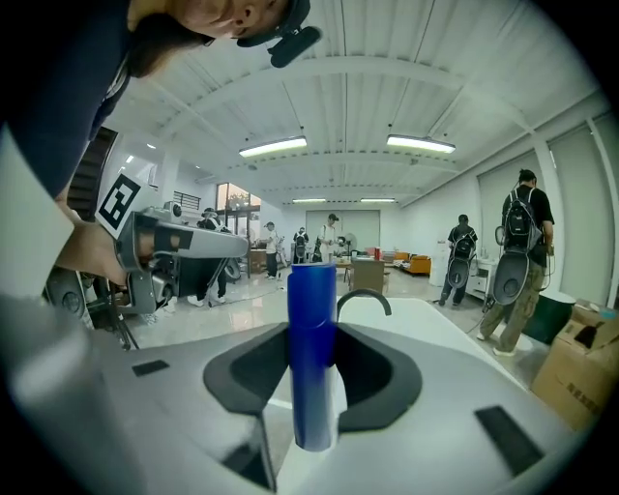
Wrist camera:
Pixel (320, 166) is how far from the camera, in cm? Approximately 338.7 centimeters.
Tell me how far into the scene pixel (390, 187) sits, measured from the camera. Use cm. Around 435.1 centimeters.
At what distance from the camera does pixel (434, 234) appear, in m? Somewhere near 3.793 meters.
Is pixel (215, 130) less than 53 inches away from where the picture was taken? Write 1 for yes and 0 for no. 0
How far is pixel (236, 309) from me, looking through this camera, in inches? I'd say 81.2 inches.
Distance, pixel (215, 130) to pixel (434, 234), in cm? Roughly 601.1 centimeters.
